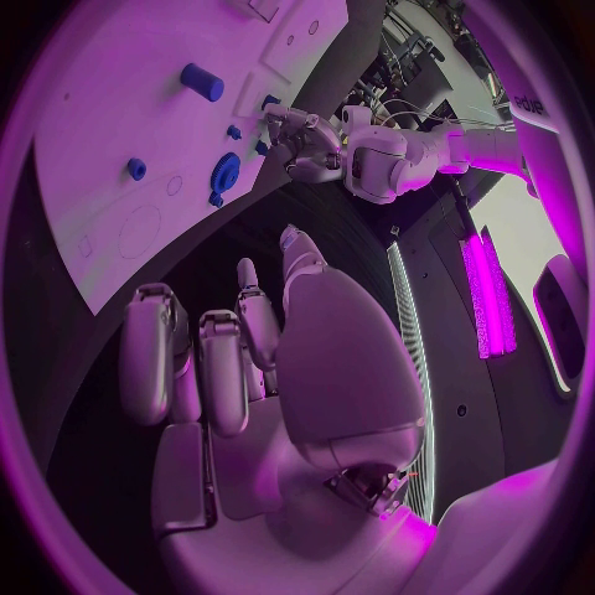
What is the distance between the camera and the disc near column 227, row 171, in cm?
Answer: 22.4 cm from the camera.
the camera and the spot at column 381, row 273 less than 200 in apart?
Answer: yes
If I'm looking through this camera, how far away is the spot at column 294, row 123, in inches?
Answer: Maybe 7.6 in.
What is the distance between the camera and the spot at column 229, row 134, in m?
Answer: The camera is 0.181 m from the spot at column 229, row 134.
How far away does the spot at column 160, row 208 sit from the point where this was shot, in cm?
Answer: I'd estimate 15.8 cm.
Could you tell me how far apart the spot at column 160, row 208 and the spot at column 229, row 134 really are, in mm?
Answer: Straight line: 123 mm.
